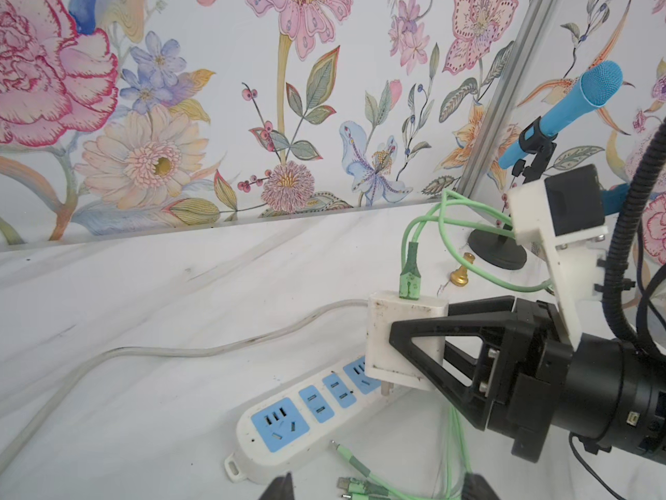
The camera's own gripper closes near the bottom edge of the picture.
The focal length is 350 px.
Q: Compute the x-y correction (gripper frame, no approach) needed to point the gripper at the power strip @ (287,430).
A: Left: 2.8 inches / down: 4.6 inches.
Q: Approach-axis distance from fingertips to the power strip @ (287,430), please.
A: ~5.3 inches.
